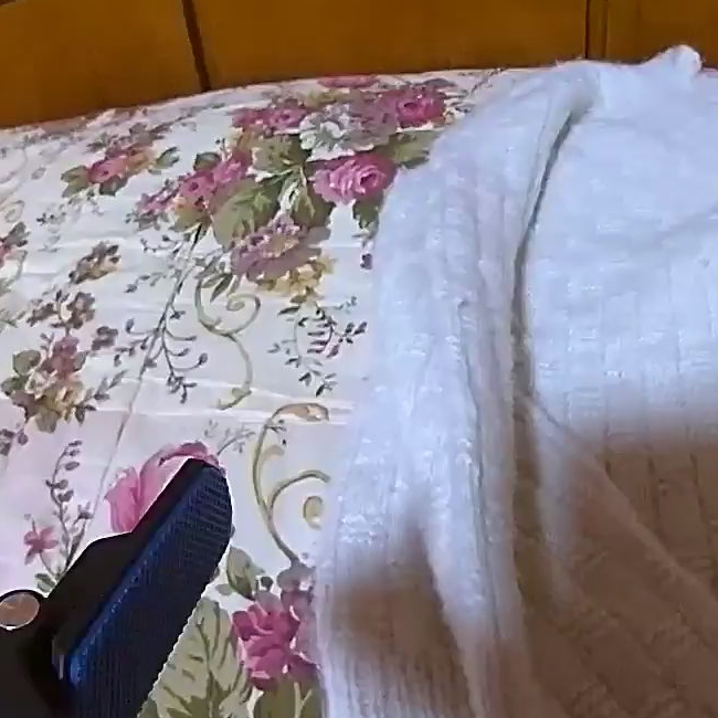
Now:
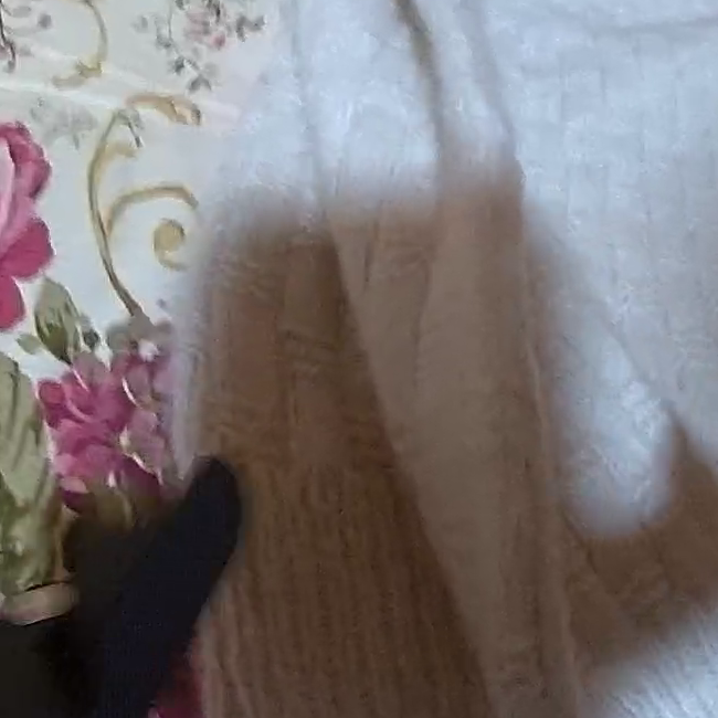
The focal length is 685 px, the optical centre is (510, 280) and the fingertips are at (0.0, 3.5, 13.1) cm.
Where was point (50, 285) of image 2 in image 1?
[234, 551]
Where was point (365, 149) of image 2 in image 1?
[421, 428]
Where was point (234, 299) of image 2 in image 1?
[353, 545]
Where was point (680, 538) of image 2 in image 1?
[691, 665]
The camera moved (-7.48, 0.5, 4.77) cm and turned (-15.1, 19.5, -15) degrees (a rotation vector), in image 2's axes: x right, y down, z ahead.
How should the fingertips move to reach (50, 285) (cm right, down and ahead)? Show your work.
In image 1: (234, 551)
Lens distortion: too large to triangulate
Depth by eye ≈ 14.4 cm
Right of the camera ≈ -11.6 cm
Down from the camera ≈ 0.1 cm
From the fingertips = (right, down, depth) − fingertips = (-11.6, 0.1, 14.4) − (0.0, 3.5, 13.1) = (-11.6, -3.4, 1.3) cm
Would the fingertips close on that exact spot? no
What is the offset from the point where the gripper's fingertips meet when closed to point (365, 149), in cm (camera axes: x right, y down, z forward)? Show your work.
In image 1: (421, 428)
Lens distortion: small
Without the rotation = (421, 428) rotated by (15.1, -19.5, 15) degrees = (152, 188)
Disparity in x = 152 − 365 = -213 px
Pixels from centre = 152 − 510 = -358 px
Depth = (focal length × move right − pixels from centre × move ahead) ÷ disparity = (685 × (-7.48) − (-358) × 4.77) ÷ (-213) = (-5123.8 − (-1707.66)) ÷ (-213) = -3416.14 ÷ (-213) = 16.0 cm
Right of the camera = (x − centre x) × depth ÷ focal length = (365 − 510) × 16.0 ÷ 685 = -3.4 cm
Down from the camera = (y − centre y) × depth ÷ focal length = (149 − 280) × 16.0 ÷ 685 = -3.1 cm
From the fingertips = (right, down, depth) − fingertips = (-3.4, -3.1, 16.0) − (0.0, 3.5, 13.1) = (-3.4, -6.6, 2.9) cm
Would the fingertips close on that exact spot? no
